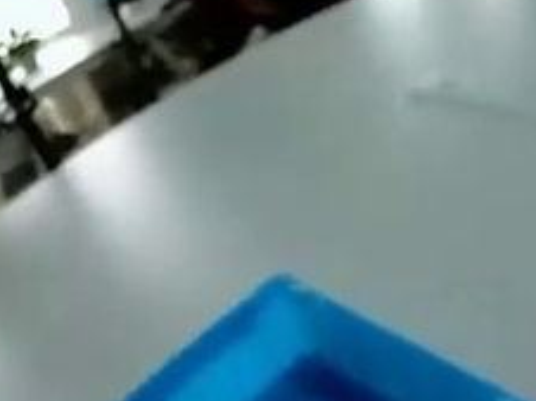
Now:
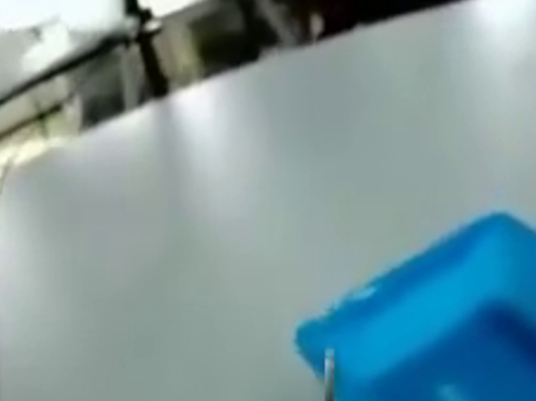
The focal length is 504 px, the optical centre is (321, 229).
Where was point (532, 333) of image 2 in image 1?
[343, 387]
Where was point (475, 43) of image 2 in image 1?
[331, 56]
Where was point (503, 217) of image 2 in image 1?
[284, 283]
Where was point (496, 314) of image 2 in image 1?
[306, 371]
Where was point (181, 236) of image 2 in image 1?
[49, 327]
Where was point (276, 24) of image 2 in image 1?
[169, 61]
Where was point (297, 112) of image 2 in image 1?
[154, 173]
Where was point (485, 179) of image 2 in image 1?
[317, 215]
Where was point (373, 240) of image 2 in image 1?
[205, 306]
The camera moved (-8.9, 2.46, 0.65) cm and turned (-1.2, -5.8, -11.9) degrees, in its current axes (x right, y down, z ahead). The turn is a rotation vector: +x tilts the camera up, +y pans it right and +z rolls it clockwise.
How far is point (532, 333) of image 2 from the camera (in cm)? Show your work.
In image 1: (343, 387)
Lens distortion: too large to triangulate
Depth: about 24.0 cm
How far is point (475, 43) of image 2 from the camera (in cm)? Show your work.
In image 1: (331, 56)
Lens distortion: too large to triangulate
Depth: about 68.2 cm
